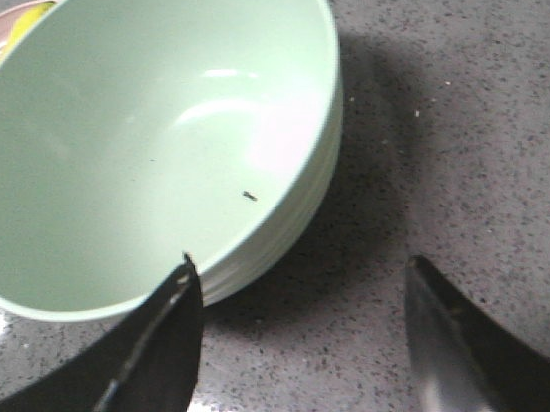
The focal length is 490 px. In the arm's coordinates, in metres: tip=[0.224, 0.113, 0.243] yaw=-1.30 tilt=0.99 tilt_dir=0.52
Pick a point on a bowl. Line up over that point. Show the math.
Bowl: pixel (158, 125)
Spot straight below the gripper: (399, 378)
Error right in the image ≈ -0.124 m
Error up in the image ≈ 0.154 m
Image right, in the arm's axes = (cos(yaw), sin(yaw)) = (cos(-1.30), sin(-1.30)) = (0.267, -0.964)
Image up, in the arm's axes = (-sin(yaw), cos(yaw)) = (0.964, 0.267)
Move = error right × image right + error up × image up = -0.124 × (0.267, -0.964) + 0.154 × (0.964, 0.267) = (0.115, 0.161) m
Target = tip + move = (0.224, 0.113) + (0.115, 0.161) = (0.339, 0.274) m
Distance to move = √(0.115² + 0.161²) = 0.198 m
Lined up to begin with (within 0.02 m)? 0.198 ≥ 0.02, so no
